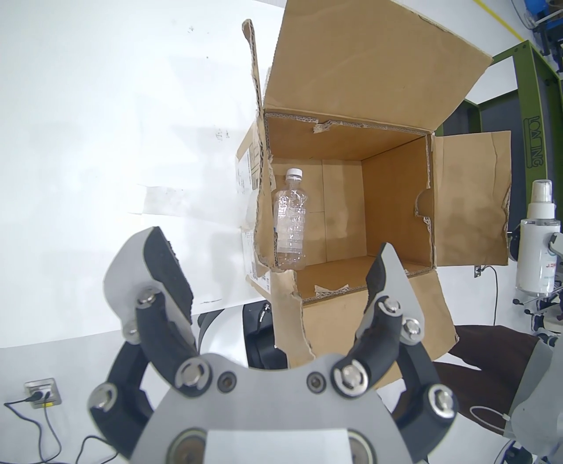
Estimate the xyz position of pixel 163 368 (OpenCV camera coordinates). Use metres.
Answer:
(-0.034, 0.041, 0.061)

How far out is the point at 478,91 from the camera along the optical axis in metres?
1.727

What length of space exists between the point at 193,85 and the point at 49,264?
36.5cm

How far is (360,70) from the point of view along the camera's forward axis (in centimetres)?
22.4

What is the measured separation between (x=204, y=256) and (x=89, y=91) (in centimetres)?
31.4

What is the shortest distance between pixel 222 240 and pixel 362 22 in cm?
33.9

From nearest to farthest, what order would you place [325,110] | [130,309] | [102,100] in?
[130,309], [325,110], [102,100]

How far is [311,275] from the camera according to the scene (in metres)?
0.371

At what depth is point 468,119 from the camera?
967mm

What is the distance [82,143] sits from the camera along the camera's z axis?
0.976ft

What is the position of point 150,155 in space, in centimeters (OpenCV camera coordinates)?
(-20.1, -12.8, 33.3)

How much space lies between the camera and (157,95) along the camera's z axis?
332 millimetres

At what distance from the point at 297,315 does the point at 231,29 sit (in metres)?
0.503

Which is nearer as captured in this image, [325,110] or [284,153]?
[325,110]

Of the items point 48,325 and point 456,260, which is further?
point 456,260

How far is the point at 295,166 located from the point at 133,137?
0.285 metres

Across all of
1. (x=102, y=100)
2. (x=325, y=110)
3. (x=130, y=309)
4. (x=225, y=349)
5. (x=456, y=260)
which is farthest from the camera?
(x=225, y=349)

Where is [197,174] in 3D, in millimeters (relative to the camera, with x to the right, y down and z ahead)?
(-133, -104, 361)

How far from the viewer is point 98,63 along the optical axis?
298 mm

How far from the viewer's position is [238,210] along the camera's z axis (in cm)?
39.0

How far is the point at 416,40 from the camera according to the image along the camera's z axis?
7.97 inches

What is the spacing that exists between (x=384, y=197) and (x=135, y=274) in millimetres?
470
